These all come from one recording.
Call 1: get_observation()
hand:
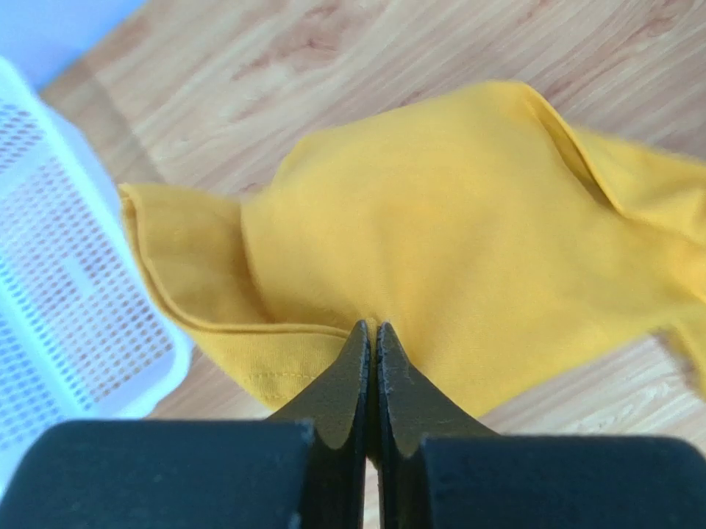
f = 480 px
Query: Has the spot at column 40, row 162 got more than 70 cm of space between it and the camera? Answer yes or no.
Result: No
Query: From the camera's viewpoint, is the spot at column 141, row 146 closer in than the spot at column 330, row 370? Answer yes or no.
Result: No
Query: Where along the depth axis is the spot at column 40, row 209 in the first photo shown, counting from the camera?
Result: 55.3 cm
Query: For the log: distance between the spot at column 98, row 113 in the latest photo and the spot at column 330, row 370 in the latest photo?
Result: 55.3 cm
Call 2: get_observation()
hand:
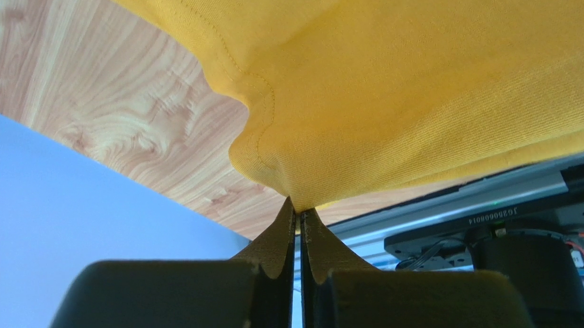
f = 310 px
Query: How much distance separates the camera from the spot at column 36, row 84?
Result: 20.3 cm
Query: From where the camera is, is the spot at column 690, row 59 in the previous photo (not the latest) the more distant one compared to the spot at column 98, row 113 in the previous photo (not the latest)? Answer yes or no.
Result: No
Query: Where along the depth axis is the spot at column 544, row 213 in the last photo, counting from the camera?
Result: 20.3 cm
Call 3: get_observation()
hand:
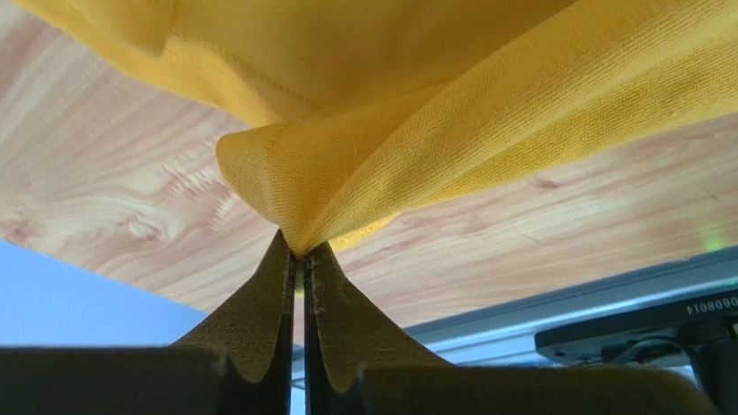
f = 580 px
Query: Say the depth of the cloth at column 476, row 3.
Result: 13.6 cm
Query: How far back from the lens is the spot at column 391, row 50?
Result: 14.8 cm
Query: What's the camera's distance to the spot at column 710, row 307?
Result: 28.7 cm
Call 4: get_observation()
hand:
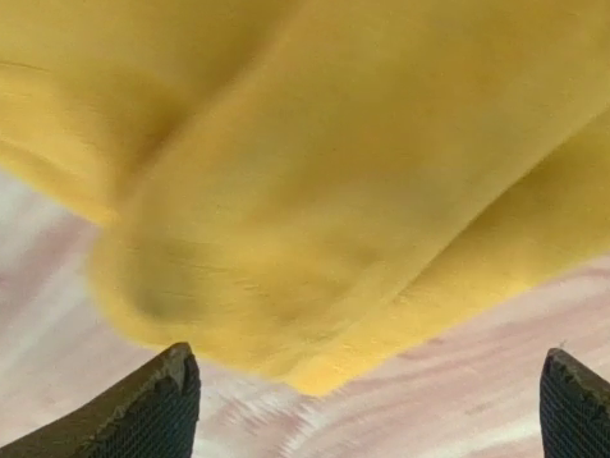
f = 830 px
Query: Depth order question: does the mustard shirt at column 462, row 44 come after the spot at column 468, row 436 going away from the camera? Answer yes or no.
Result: No
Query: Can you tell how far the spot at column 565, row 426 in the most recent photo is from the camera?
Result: 12.4 cm
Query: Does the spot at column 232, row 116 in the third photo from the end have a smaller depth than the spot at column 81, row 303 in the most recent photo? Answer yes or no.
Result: Yes
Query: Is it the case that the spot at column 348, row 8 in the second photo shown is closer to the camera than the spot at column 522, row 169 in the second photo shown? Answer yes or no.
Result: Yes
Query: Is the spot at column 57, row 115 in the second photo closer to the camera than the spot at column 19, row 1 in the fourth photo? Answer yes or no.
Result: No
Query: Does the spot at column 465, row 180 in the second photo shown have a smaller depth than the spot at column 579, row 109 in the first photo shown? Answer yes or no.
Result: Yes
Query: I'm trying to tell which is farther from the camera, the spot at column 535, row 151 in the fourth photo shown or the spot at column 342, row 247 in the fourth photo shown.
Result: The spot at column 342, row 247 in the fourth photo shown
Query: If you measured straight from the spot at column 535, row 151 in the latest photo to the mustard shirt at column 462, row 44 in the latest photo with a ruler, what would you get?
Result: 2.3 cm
